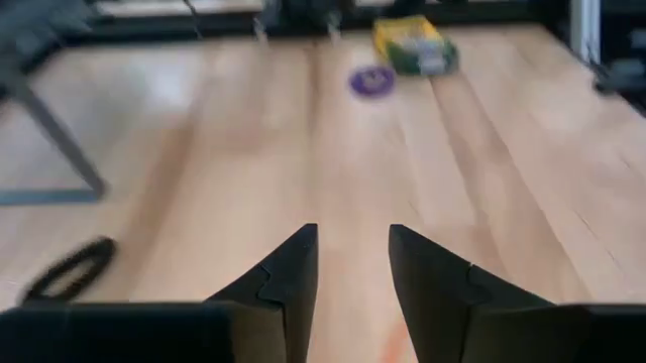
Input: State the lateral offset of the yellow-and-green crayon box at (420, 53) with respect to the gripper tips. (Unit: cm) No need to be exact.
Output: Right: 10 centimetres.
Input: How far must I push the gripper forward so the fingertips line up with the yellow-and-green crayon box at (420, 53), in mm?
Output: 311 millimetres.
